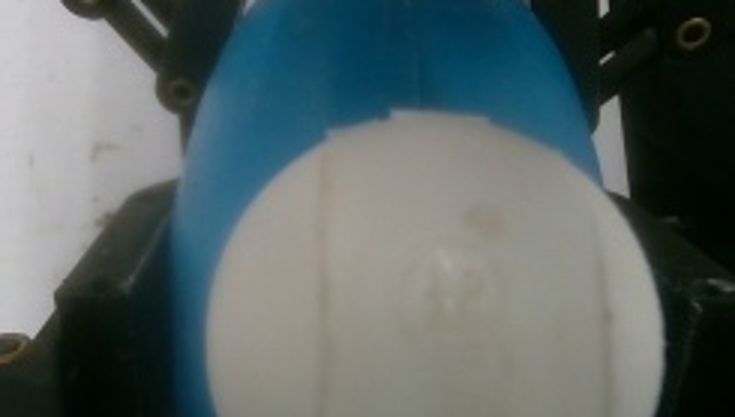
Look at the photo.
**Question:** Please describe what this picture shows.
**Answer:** A blue, rounded object with a large white circular end is seen up close between the black jaws of a gripper, against a pale, marked surface.

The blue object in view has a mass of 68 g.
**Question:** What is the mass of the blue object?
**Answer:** 68 g

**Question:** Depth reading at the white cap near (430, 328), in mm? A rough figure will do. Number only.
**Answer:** 53

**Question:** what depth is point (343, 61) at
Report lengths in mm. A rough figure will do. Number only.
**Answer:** 73

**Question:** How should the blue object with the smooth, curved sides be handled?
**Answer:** Hold both sides firmly but gently.

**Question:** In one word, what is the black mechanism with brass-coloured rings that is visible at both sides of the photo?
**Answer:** Gripper

